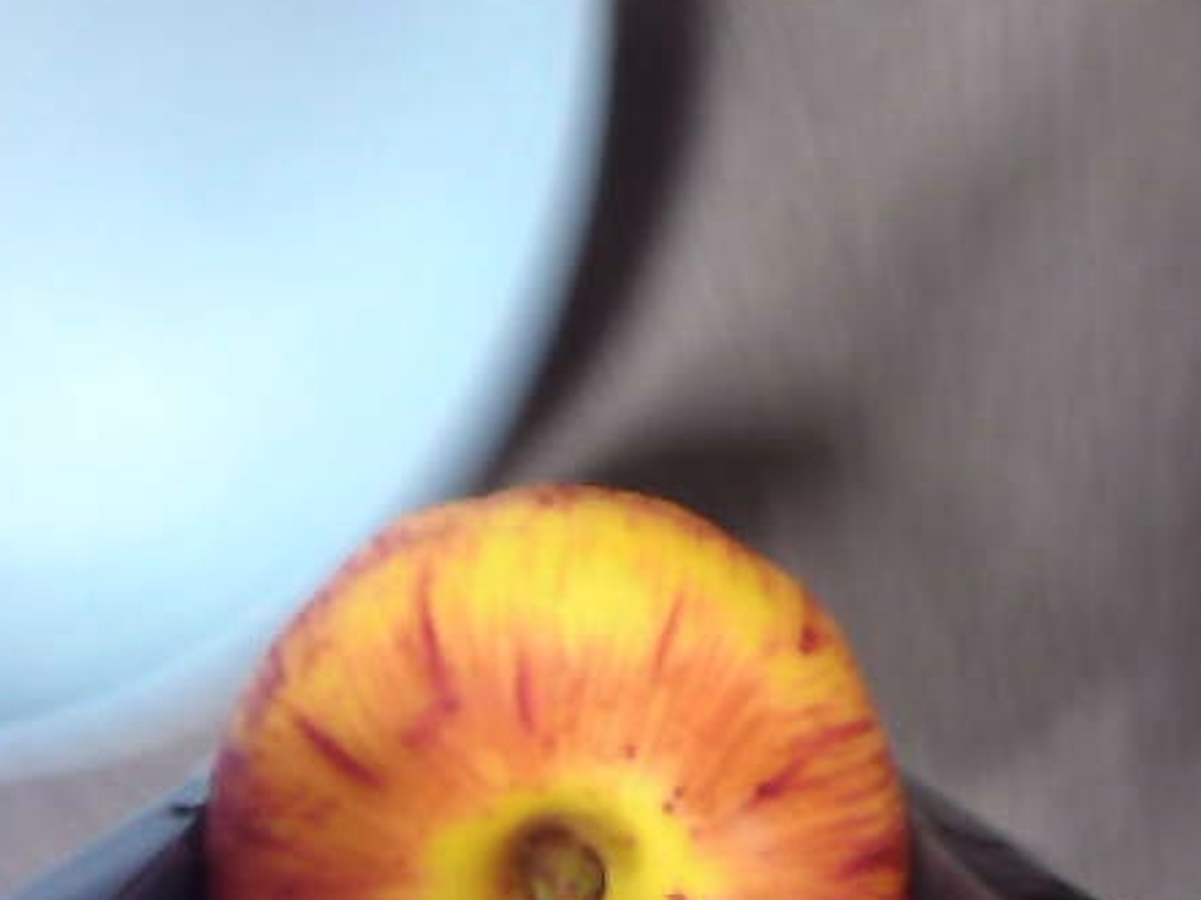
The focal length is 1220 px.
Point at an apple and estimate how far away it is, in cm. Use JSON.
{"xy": [559, 841], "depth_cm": 10.5}
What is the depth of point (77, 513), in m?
0.183
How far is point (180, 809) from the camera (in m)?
0.118
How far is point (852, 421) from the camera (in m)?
0.175
